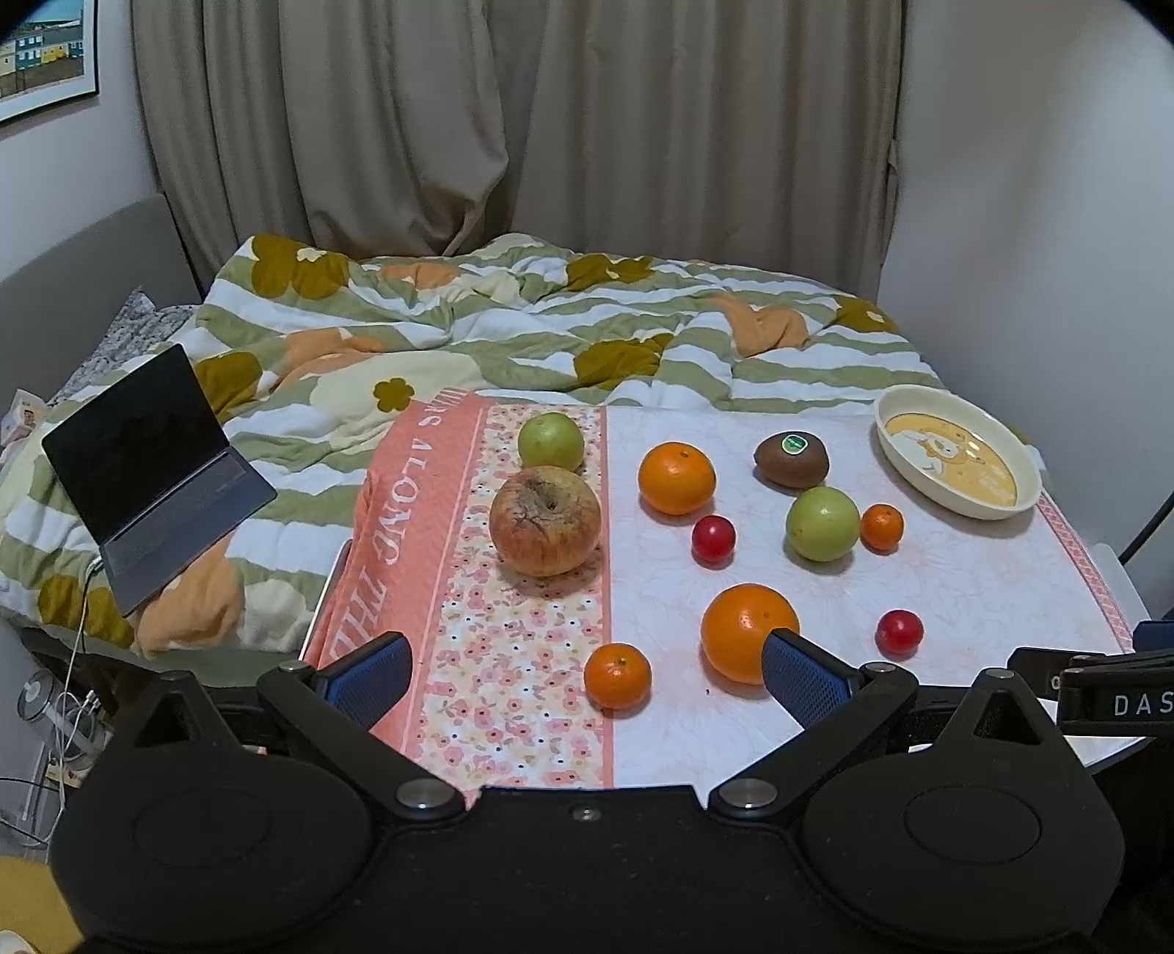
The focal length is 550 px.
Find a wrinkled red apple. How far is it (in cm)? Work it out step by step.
Position in the image: (544, 514)
Endpoints: (520, 471), (569, 570)
Apparent size = √((569 − 520)² + (570 − 471)²) = 110 px
Real size ≈ 6.9 cm
Distance from the camera = focal length × real size / apparent size = 550 × 6.9 / 110 = 34.5 cm
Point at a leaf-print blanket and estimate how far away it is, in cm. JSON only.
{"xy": [307, 346], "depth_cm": 89.1}
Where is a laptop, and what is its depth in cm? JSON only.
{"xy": [144, 461], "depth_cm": 65.6}
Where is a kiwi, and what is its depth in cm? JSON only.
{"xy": [792, 459], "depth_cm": 41.1}
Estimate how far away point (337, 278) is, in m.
0.981
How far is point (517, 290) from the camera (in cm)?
113.6
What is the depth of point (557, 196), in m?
1.335
